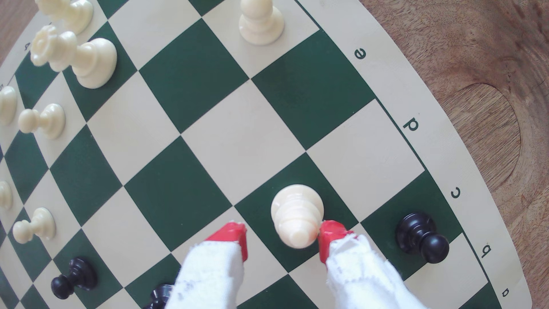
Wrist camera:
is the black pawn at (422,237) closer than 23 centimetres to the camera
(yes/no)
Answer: Yes.
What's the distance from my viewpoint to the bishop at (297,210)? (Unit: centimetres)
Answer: 12.1 centimetres.
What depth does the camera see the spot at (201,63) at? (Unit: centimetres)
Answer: 14.0 centimetres.
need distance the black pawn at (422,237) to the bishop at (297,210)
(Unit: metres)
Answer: 0.049 metres.
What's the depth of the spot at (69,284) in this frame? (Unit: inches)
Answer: 4.9 inches.
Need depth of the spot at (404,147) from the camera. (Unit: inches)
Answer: 5.6 inches.
